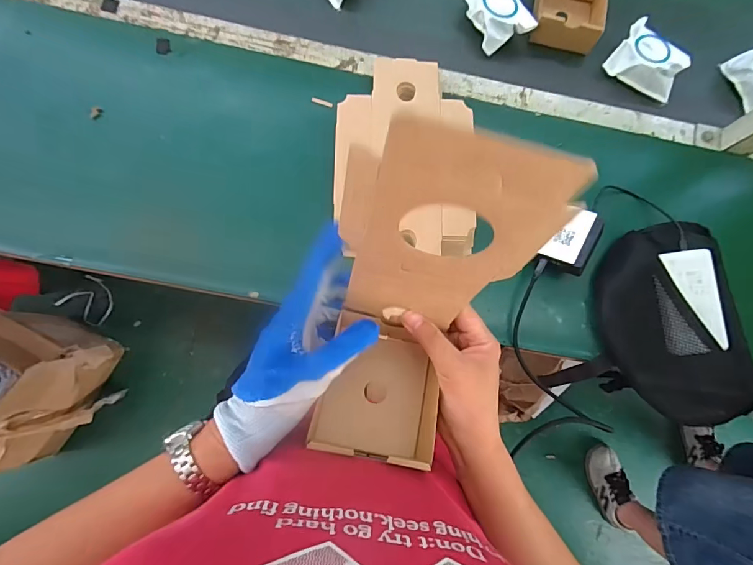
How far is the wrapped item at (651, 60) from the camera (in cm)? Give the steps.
Edges: (608, 56), (668, 100)
Real size ~ 11.5 cm
Size in pixels = sqrt((668 - 608)**2 + (100 - 56)**2) = 74 px
Focal length ~ 410 px
Distance = focal length * real size / size in pixels = 410 * 11.5 / 74 = 63.7 cm
